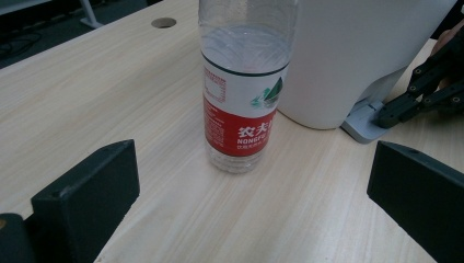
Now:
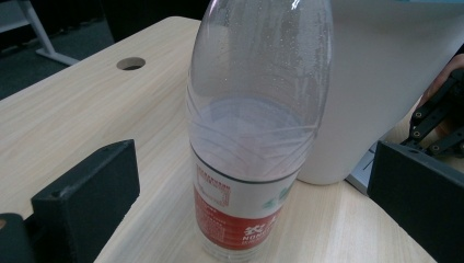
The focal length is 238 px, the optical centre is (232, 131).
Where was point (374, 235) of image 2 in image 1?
[358, 170]
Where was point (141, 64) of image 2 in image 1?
[173, 23]
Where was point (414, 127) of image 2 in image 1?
[412, 82]
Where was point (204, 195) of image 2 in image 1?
[208, 96]
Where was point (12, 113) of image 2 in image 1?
[66, 55]
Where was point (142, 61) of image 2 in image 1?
[174, 22]
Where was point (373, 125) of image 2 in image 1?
[364, 68]
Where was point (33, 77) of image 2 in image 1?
hidden
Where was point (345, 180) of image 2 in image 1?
[340, 127]
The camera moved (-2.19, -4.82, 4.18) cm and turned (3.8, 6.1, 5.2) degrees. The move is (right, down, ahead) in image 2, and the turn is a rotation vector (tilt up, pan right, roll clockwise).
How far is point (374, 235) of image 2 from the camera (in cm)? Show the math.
Same point in image 1: (358, 170)
Lens distortion: small
Without the rotation = (358, 170) rotated by (-3.8, -6.1, -5.2) degrees = (332, 174)
Disparity in y = 174 - 235 = -61 px
Pixels from centre = 174 - 131 = 43 px
Depth = (focal length * move down - pixels from centre * move ahead) / disparity = (238 * (-4.82) - 43 * 4.18) / (-61) = (-1147.16 - 179.74) / (-61) = -1326.9 / (-61) = 21.8 cm
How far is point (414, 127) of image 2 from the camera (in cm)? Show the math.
Same point in image 1: (412, 82)
Lens distortion: small
Without the rotation = (412, 82) rotated by (-3.8, -6.1, -5.2) degrees = (369, 87)
Disparity in x = 369 - 414 = -45 px
Pixels from centre = 369 - 232 = 137 px
Depth = (focal length * move right - pixels from centre * move ahead) / disparity = (238 * (-2.19) - 137 * 4.18) / (-45) = (-521.22 - 572.66) / (-45) = -1093.88 / (-45) = 24.3 cm
